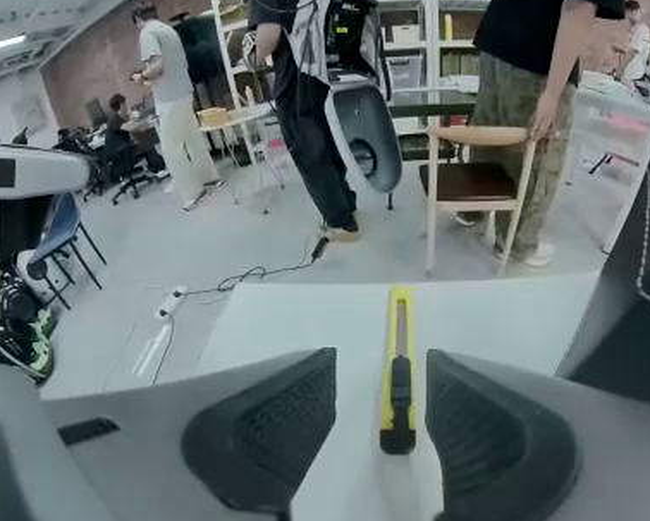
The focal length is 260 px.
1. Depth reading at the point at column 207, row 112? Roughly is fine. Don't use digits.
One hundred fifty-four centimetres.
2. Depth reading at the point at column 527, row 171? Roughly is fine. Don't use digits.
Sixty-six centimetres.
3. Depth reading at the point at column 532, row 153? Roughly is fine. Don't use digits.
Sixty-one centimetres.
